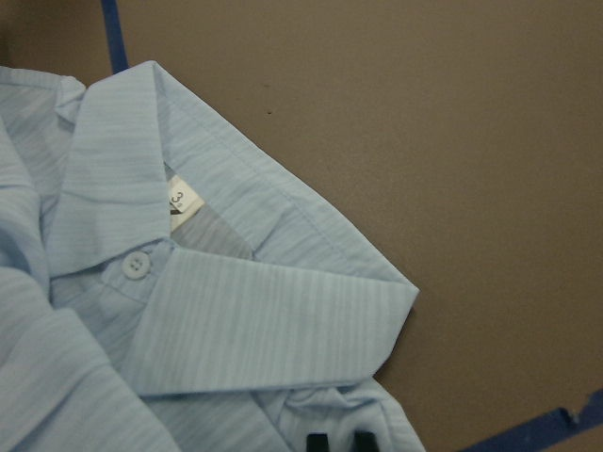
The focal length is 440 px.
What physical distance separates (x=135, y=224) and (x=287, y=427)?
0.376ft

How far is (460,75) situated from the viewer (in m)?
0.246

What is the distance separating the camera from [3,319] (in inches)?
6.56

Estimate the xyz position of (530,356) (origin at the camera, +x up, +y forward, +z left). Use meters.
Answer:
(-0.051, 0.166, -0.087)

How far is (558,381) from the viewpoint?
0.161 meters

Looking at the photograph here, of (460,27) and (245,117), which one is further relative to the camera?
(460,27)

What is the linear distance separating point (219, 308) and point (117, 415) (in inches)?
2.07

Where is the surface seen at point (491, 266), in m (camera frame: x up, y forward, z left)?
(-0.018, 0.187, -0.081)

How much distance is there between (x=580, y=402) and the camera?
15.7cm

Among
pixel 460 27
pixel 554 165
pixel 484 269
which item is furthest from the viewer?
pixel 460 27

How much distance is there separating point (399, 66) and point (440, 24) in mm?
46

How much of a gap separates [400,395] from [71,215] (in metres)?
0.172

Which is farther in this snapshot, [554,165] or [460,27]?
[460,27]

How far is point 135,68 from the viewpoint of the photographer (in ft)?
0.830

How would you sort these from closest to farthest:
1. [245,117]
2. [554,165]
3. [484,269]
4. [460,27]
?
1. [484,269]
2. [554,165]
3. [245,117]
4. [460,27]

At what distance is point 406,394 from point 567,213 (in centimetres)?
11.2

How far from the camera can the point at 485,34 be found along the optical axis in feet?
0.859

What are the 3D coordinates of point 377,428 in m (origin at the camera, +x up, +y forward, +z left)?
(-0.072, 0.152, -0.026)

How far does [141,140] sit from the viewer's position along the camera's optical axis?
22.8 centimetres

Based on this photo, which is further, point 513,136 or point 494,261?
point 513,136

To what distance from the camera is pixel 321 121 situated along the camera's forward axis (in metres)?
0.236

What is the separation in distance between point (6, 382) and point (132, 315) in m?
0.049

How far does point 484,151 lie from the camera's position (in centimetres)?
21.8
